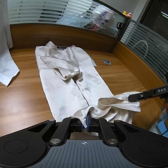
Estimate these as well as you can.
deeper of the cream garment seen at (64, 82) and the wooden table seen at (8, 101): the cream garment
point (47, 58) camera range: 386 mm
foreground pick, point (48, 29) vs point (104, 64): point (48, 29)
nearest to cam (point (126, 58)|point (43, 75)): point (43, 75)
farther one between point (15, 117) and point (142, 64): point (142, 64)
Euclidean distance the wooden table seen at (8, 101) to the cream garment seen at (64, 82): 196 mm
